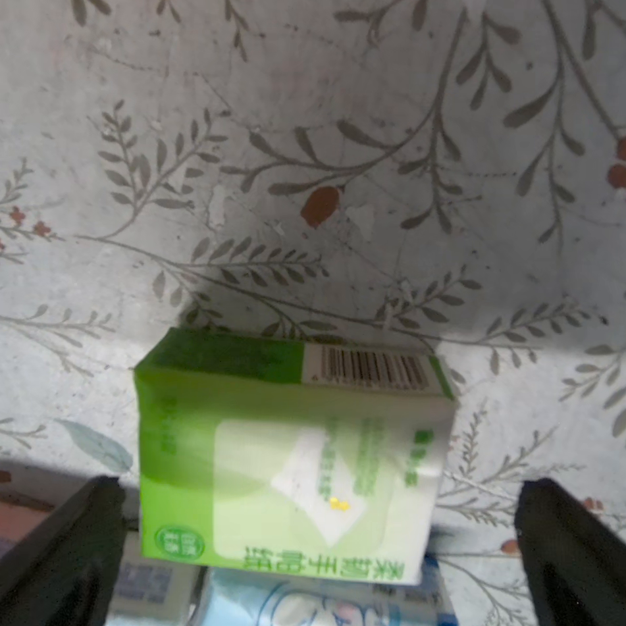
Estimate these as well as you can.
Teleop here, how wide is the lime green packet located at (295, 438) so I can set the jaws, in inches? 2.7
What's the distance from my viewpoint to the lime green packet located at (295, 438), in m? 0.099
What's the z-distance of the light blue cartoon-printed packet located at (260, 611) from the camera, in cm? 12.1
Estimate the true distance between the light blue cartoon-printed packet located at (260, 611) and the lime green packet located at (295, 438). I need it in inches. 2.3
